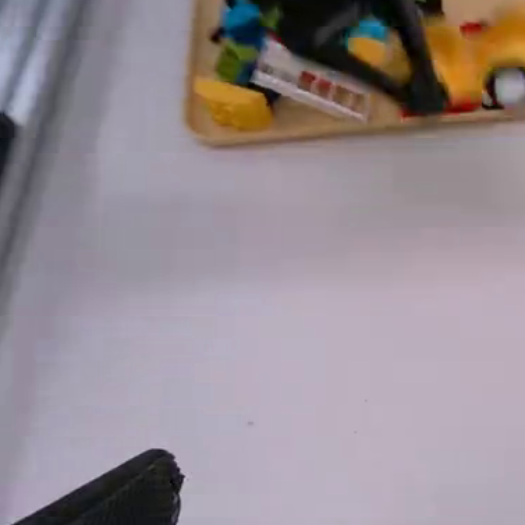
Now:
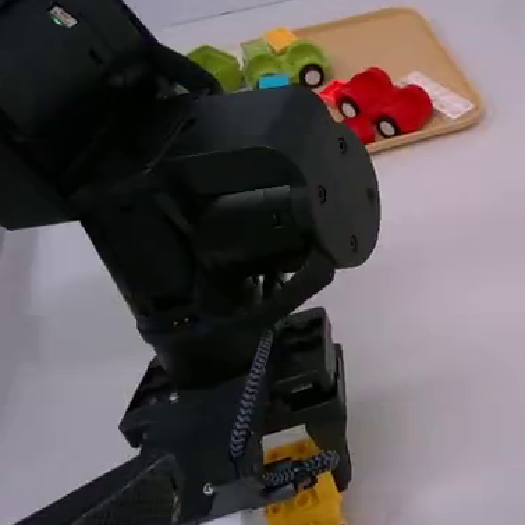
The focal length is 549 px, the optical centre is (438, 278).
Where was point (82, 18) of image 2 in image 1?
moved
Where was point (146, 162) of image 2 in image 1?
moved
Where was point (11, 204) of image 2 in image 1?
moved
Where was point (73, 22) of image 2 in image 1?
moved
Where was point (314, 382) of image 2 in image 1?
moved
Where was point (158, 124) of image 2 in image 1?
moved
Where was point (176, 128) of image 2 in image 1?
moved
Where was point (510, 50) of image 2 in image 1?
out of view
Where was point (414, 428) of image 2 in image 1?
[472, 458]
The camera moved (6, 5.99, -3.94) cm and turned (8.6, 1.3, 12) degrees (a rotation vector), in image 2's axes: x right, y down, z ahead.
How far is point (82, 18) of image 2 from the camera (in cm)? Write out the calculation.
In image 1: it moved, so can't triangulate
Depth ~ 18.8 cm
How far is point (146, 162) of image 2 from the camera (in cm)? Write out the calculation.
In image 1: it moved, so can't triangulate
Depth ~ 19.2 cm
